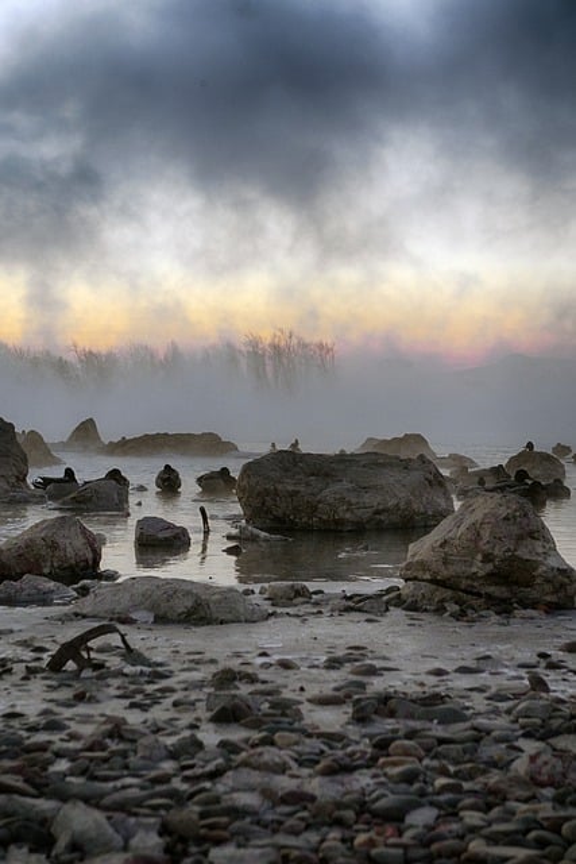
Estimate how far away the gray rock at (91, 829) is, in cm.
366.0
